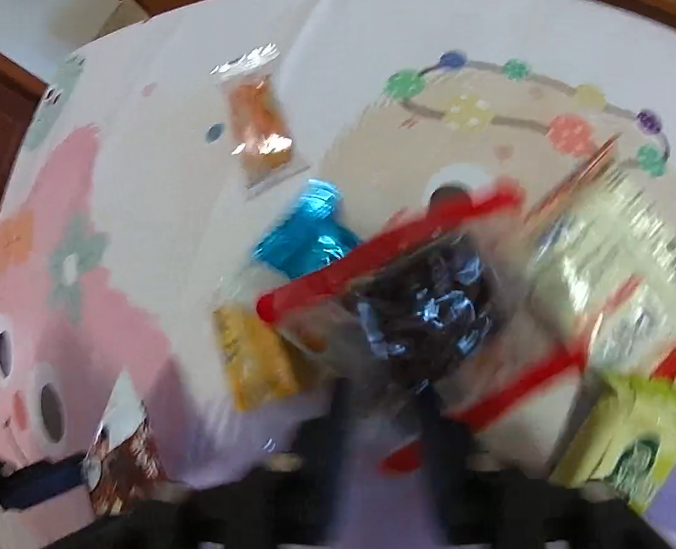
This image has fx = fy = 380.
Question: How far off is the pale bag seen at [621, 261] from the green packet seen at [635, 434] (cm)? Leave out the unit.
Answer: 5.7

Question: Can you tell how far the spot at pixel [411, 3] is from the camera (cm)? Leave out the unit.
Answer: 16.2

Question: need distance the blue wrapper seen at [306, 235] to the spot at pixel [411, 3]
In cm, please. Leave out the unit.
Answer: 14.3

